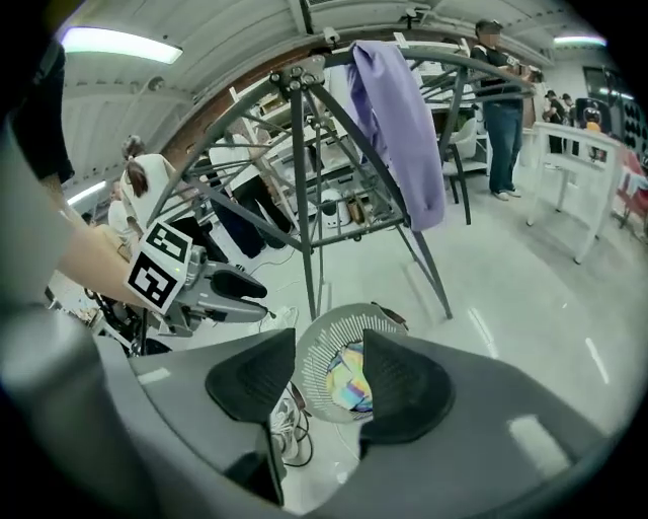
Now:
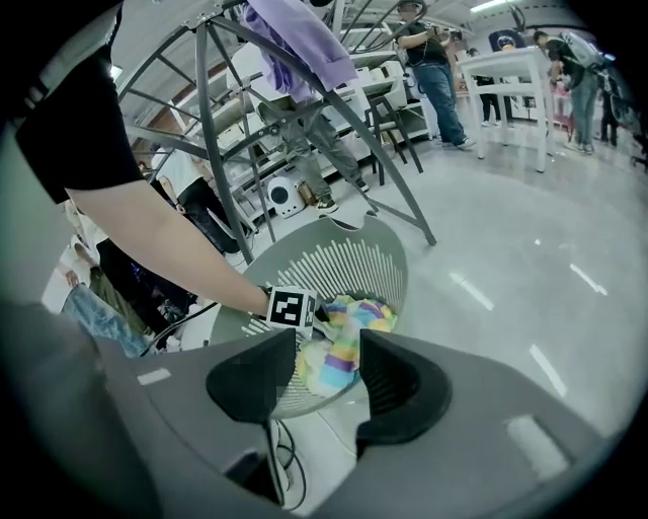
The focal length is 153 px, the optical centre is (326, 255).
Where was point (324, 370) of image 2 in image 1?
[345, 390]
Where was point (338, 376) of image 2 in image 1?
[354, 398]
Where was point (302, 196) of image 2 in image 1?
[349, 212]
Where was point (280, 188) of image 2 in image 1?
[331, 200]
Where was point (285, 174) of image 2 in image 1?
[337, 186]
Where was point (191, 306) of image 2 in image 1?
hidden
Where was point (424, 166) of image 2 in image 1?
[473, 216]
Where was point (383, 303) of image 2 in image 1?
hidden
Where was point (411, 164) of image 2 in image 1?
[461, 208]
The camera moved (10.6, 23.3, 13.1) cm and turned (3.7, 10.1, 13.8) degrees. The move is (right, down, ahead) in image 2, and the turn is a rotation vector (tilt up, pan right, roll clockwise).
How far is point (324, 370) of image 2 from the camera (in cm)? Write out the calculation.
In image 1: (345, 390)
Lens distortion: too large to triangulate
Estimated depth ≈ 27.8 cm
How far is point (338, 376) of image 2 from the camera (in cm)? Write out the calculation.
In image 1: (354, 398)
Lens distortion: too large to triangulate
Estimated depth ≈ 25.8 cm
